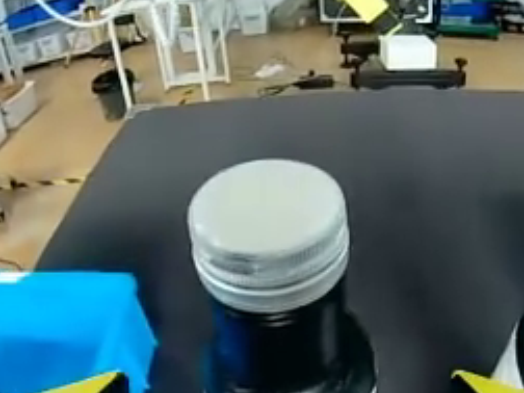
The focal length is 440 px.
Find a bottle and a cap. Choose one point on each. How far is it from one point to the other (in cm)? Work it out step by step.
Bottle: at (287, 362), depth ≈ 11.6 cm
Cap: at (271, 238), depth ≈ 9.7 cm
Offset in the image plane ≈ 3.5 cm
Depth offset = 11.6 - 9.7 = 1.9 cm
Total distance = √(offset in the image plane² + depth offset²) = √(3.5² + 1.9²) = 4.0 cm
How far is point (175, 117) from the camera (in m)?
0.617
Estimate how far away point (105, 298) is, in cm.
26.5
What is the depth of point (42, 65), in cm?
362.7
